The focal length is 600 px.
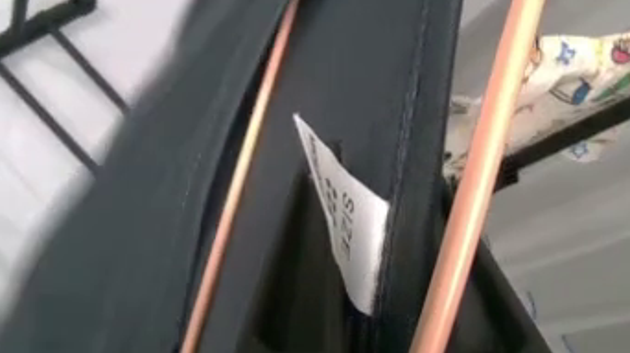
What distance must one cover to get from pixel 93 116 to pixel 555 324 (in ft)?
4.233

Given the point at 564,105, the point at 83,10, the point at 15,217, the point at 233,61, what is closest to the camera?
the point at 233,61

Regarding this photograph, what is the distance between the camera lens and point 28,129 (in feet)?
3.717

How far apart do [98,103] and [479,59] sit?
79.7 centimetres

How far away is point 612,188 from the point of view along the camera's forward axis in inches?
50.06

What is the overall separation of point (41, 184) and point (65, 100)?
18.7cm

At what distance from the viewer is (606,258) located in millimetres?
1372

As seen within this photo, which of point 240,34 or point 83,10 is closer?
point 240,34

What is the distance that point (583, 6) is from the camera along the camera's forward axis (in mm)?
1068

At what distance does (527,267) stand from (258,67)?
151.2cm

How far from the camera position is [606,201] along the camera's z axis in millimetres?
1294

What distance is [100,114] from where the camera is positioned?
121.9cm

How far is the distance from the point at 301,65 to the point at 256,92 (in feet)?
0.075

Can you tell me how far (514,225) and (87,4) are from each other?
3.736 ft

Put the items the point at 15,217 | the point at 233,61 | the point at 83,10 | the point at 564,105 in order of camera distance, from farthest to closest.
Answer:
the point at 83,10 > the point at 15,217 > the point at 564,105 > the point at 233,61

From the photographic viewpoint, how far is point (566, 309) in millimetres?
1553

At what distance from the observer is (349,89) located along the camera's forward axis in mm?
142

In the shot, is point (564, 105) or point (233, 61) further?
point (564, 105)

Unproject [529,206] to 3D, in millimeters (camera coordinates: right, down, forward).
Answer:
(520, 73, 1438)

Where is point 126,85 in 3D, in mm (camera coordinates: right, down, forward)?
(-406, -197, 1280)

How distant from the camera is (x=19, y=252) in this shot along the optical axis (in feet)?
3.456

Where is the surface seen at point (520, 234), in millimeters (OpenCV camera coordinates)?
(524, 148, 1512)
